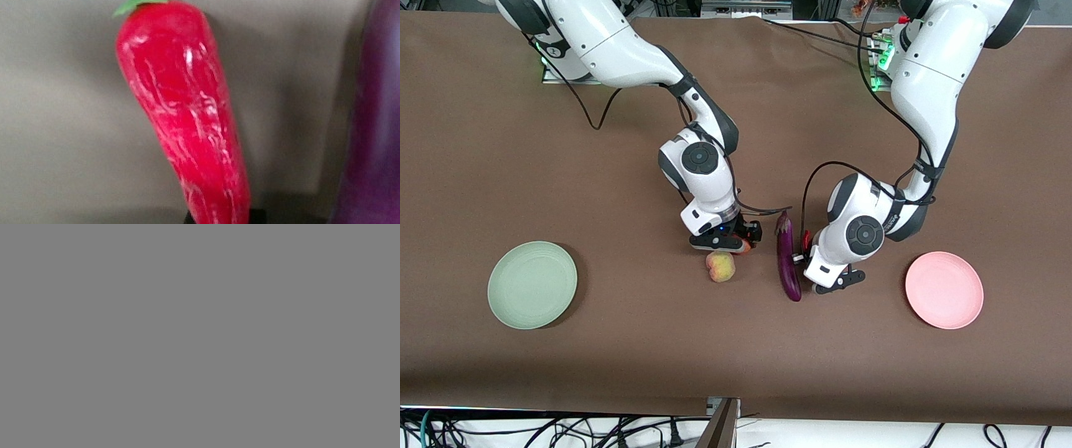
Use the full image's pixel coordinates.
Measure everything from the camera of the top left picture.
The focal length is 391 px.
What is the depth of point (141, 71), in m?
0.110
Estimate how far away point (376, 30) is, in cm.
12.4
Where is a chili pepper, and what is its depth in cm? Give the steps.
Position in the image: (190, 116)
Opposite edges: (156, 136), (233, 116)
Apparent span = sqrt((233 - 156)^2 + (136 - 116)^2) = 80 px
Physical span: about 2.4 cm
Distance from the camera = focal length * physical span / apparent span = 391 * 2.4 / 80 = 11.7 cm
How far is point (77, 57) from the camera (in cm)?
13.3
